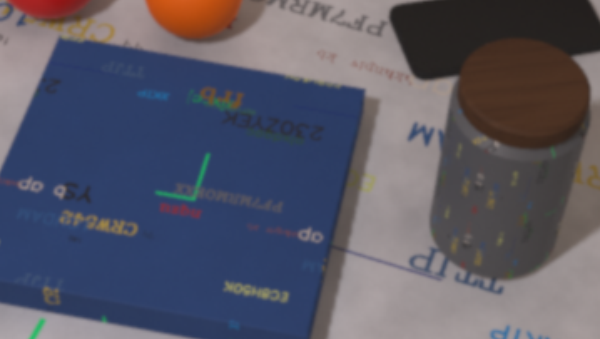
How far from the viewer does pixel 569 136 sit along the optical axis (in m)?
0.818

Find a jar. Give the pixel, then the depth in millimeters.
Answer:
(508, 157), 818 millimeters

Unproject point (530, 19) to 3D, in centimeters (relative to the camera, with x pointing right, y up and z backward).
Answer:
(16.7, 10.9, -105.0)

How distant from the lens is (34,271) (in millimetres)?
874

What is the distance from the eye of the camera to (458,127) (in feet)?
2.731

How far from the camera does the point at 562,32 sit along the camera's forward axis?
3.421ft

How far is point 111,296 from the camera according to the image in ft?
2.838

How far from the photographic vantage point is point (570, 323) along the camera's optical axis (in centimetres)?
89.5

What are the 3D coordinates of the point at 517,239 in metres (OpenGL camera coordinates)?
(0.130, -0.042, -0.876)

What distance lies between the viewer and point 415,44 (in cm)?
102.9

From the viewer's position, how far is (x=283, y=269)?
34.69 inches

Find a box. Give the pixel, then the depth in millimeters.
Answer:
(169,197), 912 millimeters
